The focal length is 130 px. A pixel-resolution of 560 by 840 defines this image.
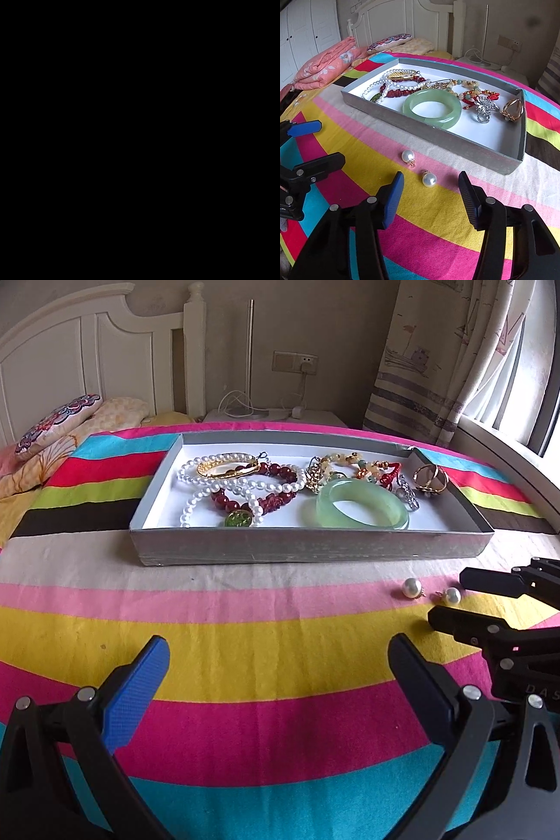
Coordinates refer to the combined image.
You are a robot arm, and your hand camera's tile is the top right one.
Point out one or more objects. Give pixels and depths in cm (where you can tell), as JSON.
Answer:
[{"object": "gold ring", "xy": [513, 109]}, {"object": "silver brooch", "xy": [485, 107], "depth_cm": 17.0}, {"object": "green jade bangle", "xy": [432, 109]}, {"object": "grey box", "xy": [451, 142], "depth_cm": 13.0}]

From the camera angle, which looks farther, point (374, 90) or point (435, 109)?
point (374, 90)

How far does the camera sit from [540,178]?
10.7 cm

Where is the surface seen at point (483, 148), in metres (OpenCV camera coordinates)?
(0.056, 0.007, 0.109)

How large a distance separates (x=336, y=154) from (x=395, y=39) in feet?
3.272

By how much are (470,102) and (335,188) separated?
0.725ft

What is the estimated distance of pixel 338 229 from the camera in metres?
0.049

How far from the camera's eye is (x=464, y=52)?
833mm

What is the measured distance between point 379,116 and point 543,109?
0.326 metres

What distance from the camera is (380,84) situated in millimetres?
253

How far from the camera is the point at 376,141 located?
162 millimetres

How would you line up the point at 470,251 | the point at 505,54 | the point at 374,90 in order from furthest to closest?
the point at 505,54 > the point at 374,90 > the point at 470,251

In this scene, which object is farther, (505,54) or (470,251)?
(505,54)

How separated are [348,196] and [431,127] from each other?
11.6 cm

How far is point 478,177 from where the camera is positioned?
0.401ft

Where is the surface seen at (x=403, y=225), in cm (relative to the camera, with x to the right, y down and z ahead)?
(-1.6, 7.6, 10.0)

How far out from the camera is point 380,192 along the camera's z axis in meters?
0.085

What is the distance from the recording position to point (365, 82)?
0.795 ft
